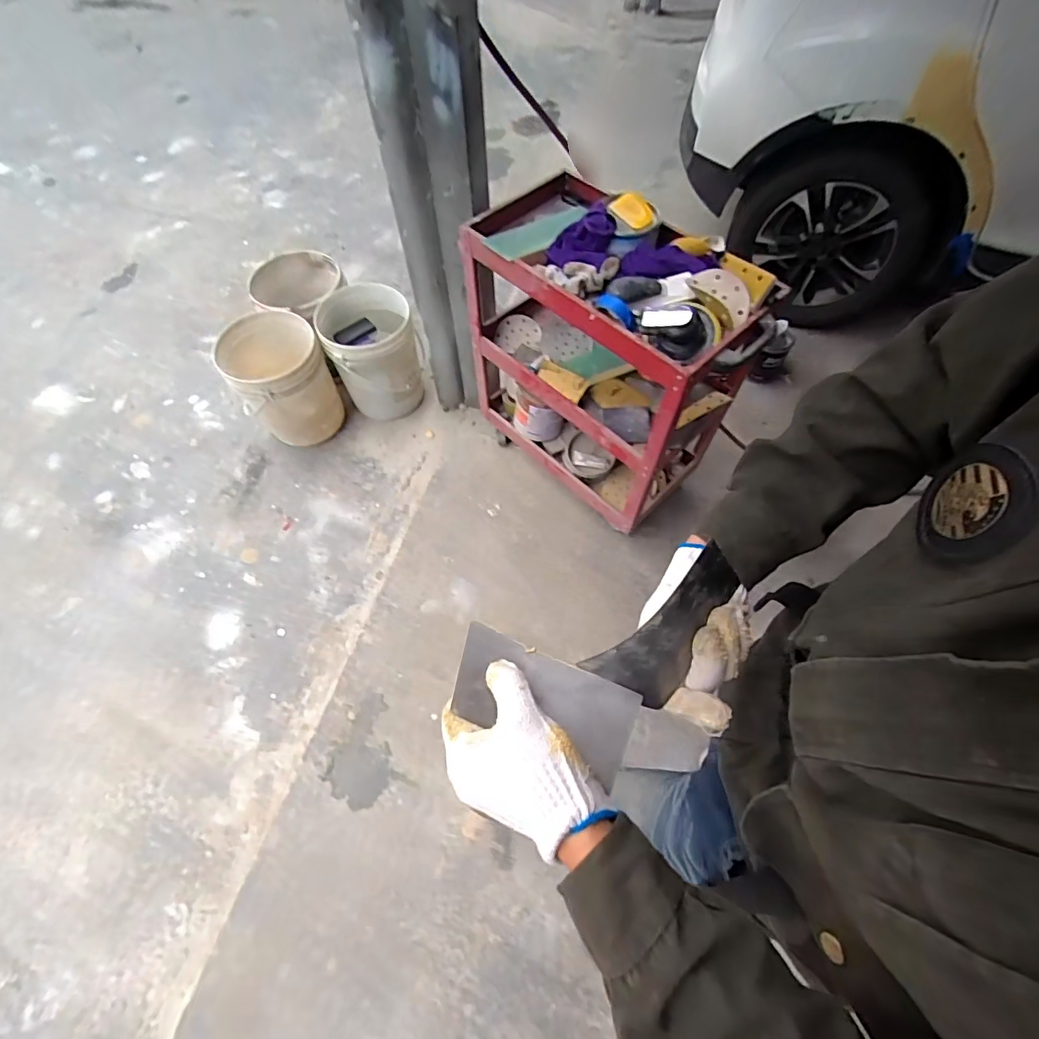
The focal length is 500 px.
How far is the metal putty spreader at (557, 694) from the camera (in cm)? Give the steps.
Edges: (457, 670), (626, 745)
True size ≈ 13.7 cm
Apparent size = √((626 − 457)² + (745 − 670)²) = 185 px
Distance from the camera = focal length × true size ÷ apparent size = 500 × 13.7 ÷ 185 = 37.0 cm
